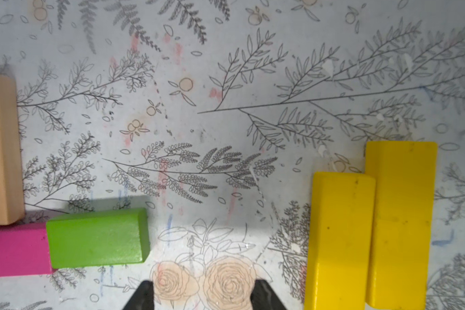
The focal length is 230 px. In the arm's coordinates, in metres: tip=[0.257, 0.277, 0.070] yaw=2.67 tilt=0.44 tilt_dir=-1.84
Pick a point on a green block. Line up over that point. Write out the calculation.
Green block: at (93, 238)
Going straight down, the gripper lands at: (213, 241)
Gap right in the image ≈ -0.073 m
Gap up in the image ≈ 0.004 m
Image right, in the arm's axes = (cos(yaw), sin(yaw)) = (cos(2.67), sin(2.67)) = (-0.891, 0.454)
Image up, in the arm's axes = (-sin(yaw), cos(yaw)) = (-0.454, -0.891)
Move = gap right · image right + gap up · image up = -0.073 · (-0.891, 0.454) + 0.004 · (-0.454, -0.891) = (0.063, -0.037) m
New position = tip + move = (0.257, 0.277) + (0.063, -0.037) = (0.320, 0.240) m
Distance to move = √(0.063² + (-0.037)²) = 0.073 m
Already lined up (within 0.02 m)? 0.073 ≥ 0.02, so no
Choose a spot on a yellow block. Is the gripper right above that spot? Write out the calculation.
Yellow block: at (344, 192)
Going straight down, the gripper lands at: (213, 241)
Gap right in the image ≈ 0.076 m
Gap up in the image ≈ 0.034 m
Image right, in the arm's axes = (cos(yaw), sin(yaw)) = (cos(2.67), sin(2.67)) = (-0.891, 0.454)
Image up, in the arm's axes = (-sin(yaw), cos(yaw)) = (-0.454, -0.891)
Move = gap right · image right + gap up · image up = 0.076 · (-0.891, 0.454) + 0.034 · (-0.454, -0.891) = (-0.083, 0.004) m
New position = tip + move = (0.257, 0.277) + (-0.083, 0.004) = (0.174, 0.281) m
Distance to move = √((-0.083)² + 0.004²) = 0.083 m
Lined up (within 0.02 m)? 0.083 ≥ 0.02, so no
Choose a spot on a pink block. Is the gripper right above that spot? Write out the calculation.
Pink block: at (5, 251)
Going straight down, the gripper lands at: (213, 241)
Gap right in the image ≈ -0.133 m
Gap up in the image ≈ -0.005 m
Image right, in the arm's axes = (cos(yaw), sin(yaw)) = (cos(2.67), sin(2.67)) = (-0.891, 0.454)
Image up, in the arm's axes = (-sin(yaw), cos(yaw)) = (-0.454, -0.891)
Move = gap right · image right + gap up · image up = -0.133 · (-0.891, 0.454) + (-0.005) · (-0.454, -0.891) = (0.121, -0.056) m
New position = tip + move = (0.257, 0.277) + (0.121, -0.056) = (0.378, 0.221) m
Distance to move = √(0.121² + (-0.056)²) = 0.133 m
Lined up (within 0.02 m)? 0.133 ≥ 0.02, so no
